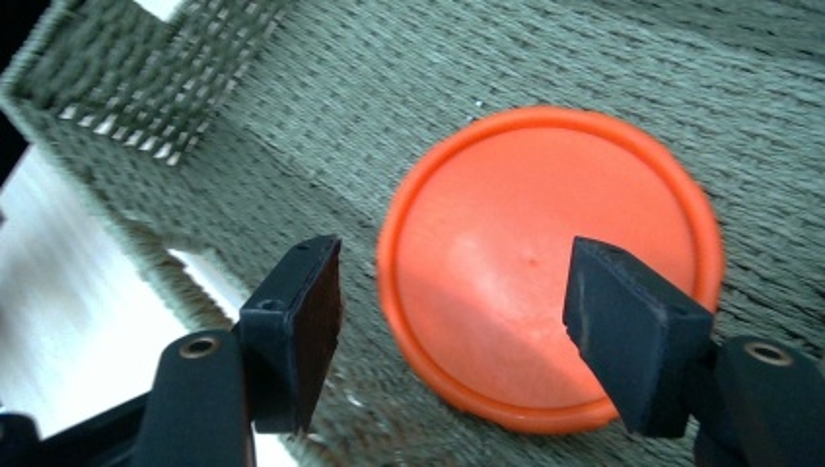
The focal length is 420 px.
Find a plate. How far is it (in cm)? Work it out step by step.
Location: (526, 242)
Endpoints: (430, 384), (653, 139)
Apparent span = sqrt((653 - 430)^2 + (384 - 139)^2) = 331 px
True span: about 14.6 cm
Distance = focal length * true span / apparent span = 420 * 14.6 / 331 = 18.5 cm
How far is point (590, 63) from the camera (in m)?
0.226
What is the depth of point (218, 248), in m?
0.217
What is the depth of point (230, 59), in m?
0.310
